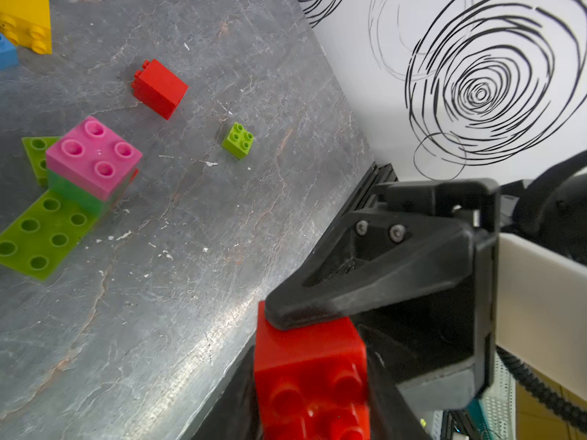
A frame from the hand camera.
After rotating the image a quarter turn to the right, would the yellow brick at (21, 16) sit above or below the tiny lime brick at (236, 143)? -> above
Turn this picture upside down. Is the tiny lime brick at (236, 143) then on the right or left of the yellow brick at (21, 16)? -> left
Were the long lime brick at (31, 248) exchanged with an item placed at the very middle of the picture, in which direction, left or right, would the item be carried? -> left
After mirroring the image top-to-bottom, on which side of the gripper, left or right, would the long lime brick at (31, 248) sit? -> left
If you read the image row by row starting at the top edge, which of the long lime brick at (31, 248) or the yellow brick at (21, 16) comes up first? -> the yellow brick
